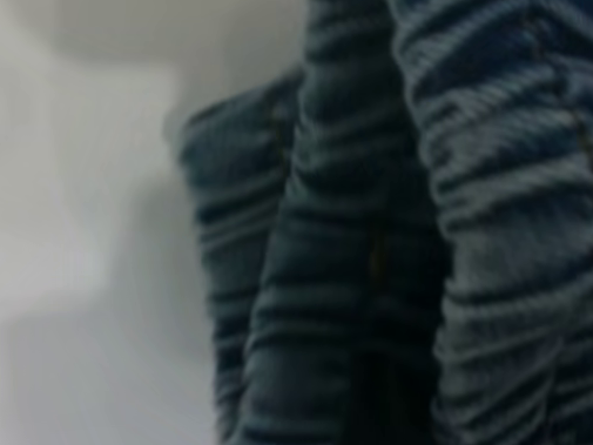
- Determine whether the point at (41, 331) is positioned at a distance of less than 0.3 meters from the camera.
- yes
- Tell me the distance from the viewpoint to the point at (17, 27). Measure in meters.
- 0.166 meters
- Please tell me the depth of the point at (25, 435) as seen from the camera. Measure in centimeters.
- 18.5 centimeters
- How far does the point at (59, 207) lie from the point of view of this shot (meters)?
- 0.175 meters
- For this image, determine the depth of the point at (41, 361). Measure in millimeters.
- 182 millimeters
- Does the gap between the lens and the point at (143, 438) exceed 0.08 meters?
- yes
